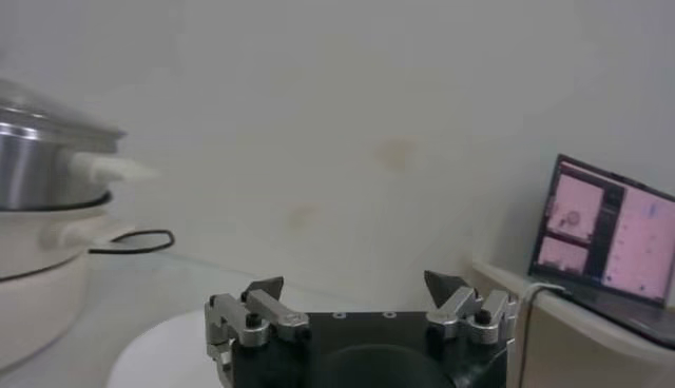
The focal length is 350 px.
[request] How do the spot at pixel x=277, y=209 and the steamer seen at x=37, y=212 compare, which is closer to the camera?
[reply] the steamer seen at x=37, y=212
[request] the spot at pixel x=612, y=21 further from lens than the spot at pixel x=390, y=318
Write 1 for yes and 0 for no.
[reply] 1
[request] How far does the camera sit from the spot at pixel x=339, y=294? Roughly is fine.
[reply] 75 cm
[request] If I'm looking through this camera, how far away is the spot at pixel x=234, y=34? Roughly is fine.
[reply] 67 cm
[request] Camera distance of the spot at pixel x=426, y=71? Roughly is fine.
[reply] 73 cm
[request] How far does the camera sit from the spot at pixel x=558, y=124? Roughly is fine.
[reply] 78 cm
